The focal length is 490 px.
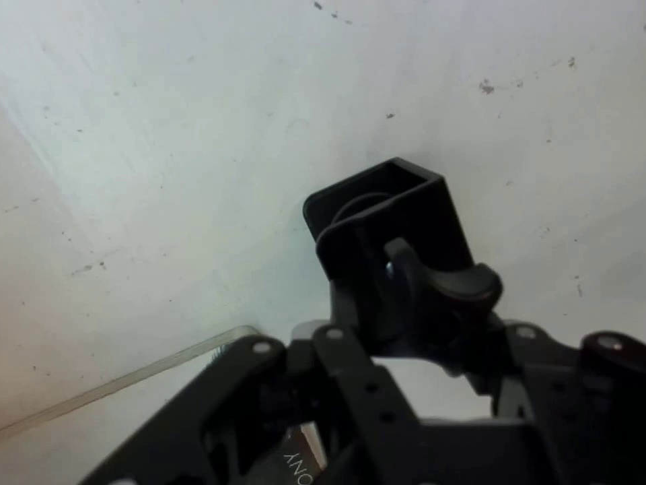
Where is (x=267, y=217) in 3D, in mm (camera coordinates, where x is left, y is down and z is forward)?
(27, -12, 240)

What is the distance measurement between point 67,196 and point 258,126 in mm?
91

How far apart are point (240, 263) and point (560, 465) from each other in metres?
0.188

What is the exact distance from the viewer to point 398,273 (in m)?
0.150

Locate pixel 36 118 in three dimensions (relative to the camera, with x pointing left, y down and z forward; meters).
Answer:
(0.122, -0.053, 0.208)

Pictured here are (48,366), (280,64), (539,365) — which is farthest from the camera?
(48,366)

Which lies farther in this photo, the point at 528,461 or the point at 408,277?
the point at 408,277

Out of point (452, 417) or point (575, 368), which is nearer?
point (575, 368)

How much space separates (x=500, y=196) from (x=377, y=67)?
94 mm

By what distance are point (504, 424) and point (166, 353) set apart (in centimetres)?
19.8

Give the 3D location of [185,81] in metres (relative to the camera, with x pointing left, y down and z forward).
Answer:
(0.060, -0.070, 0.213)

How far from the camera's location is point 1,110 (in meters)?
0.204

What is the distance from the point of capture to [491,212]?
0.260 meters

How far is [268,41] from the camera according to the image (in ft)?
0.700

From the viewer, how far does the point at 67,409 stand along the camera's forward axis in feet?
0.826

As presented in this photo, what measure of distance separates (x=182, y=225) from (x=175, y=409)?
0.487 feet

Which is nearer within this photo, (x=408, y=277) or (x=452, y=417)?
(x=408, y=277)

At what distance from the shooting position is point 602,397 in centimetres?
11.5

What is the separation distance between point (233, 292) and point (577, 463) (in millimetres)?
194

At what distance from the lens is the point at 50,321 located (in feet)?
0.783

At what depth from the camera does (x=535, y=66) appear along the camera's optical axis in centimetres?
23.8

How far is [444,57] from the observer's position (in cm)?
22.9

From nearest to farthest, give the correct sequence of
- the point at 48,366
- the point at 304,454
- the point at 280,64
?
the point at 280,64, the point at 48,366, the point at 304,454
